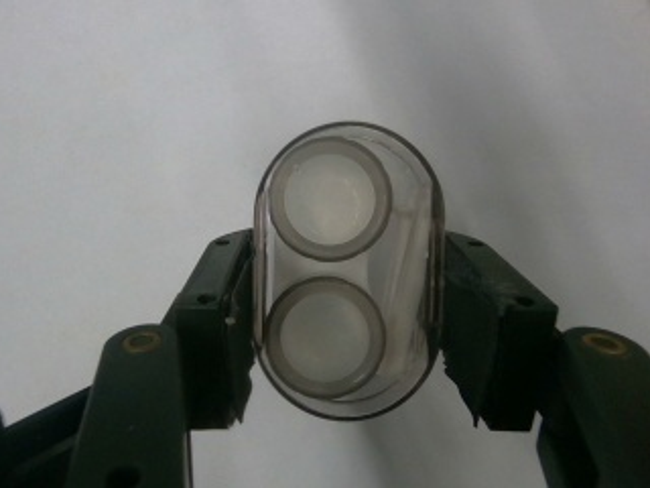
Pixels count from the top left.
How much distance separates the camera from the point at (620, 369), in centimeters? 6.4 centimeters
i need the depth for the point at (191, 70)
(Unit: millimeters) 160 millimeters
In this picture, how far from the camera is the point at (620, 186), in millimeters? 157 millimeters
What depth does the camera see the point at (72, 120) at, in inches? 6.2 inches
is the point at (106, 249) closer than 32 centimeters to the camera yes
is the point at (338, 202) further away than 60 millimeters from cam yes
